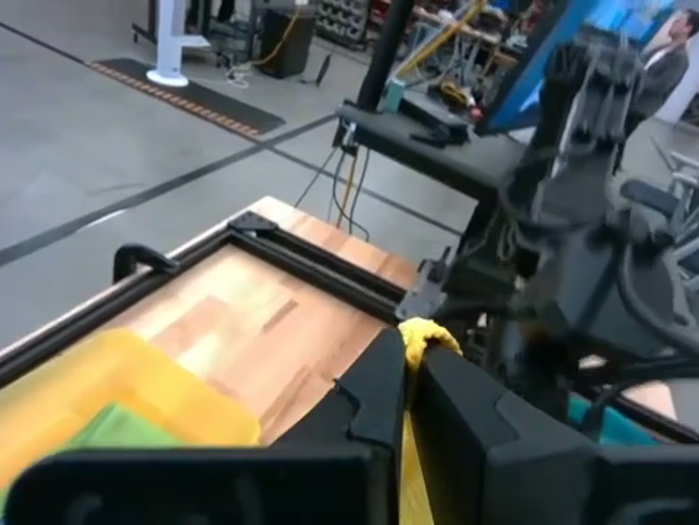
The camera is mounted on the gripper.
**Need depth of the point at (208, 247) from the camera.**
About 700 millimetres

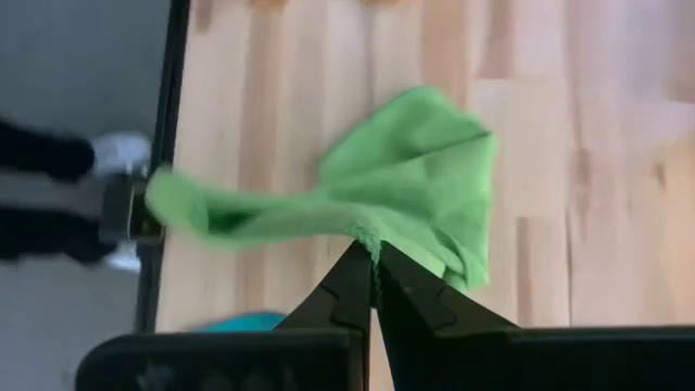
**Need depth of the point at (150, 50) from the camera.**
About 1232 millimetres

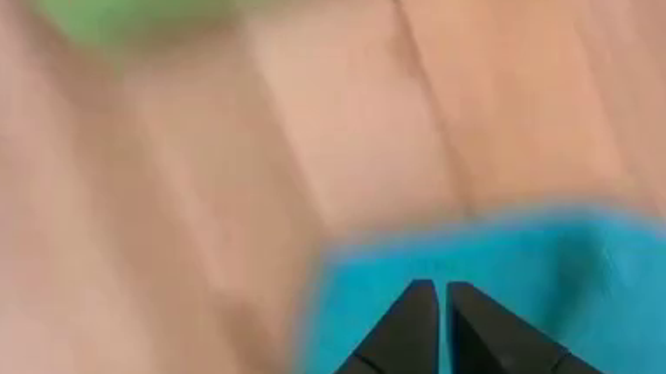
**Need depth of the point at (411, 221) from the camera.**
About 174 millimetres

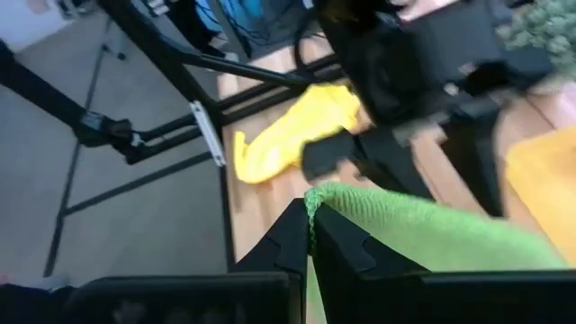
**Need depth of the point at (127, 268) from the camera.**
About 1622 millimetres

